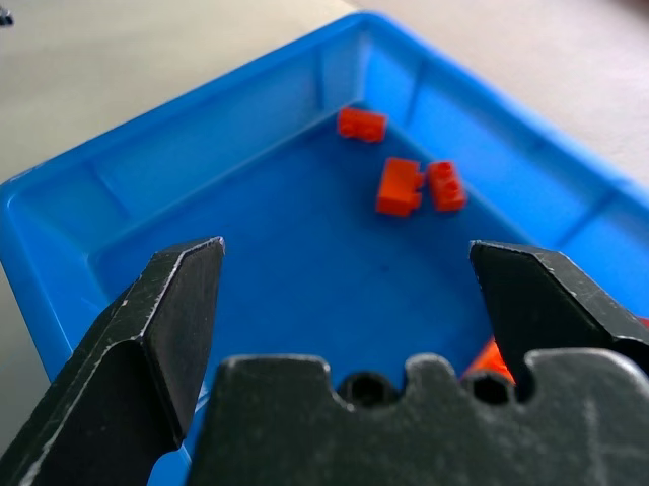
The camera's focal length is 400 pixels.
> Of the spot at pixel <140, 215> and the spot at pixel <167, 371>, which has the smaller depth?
The spot at pixel <167, 371>
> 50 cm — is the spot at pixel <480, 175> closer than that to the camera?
Yes
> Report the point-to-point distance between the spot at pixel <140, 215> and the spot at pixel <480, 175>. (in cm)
20.1 cm
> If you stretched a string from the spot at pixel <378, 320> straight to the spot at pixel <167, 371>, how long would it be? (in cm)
15.5 cm
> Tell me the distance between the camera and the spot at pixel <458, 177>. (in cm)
24.5 cm
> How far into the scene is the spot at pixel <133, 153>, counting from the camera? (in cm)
20.8 cm
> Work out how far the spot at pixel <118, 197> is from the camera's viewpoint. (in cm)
22.0 cm
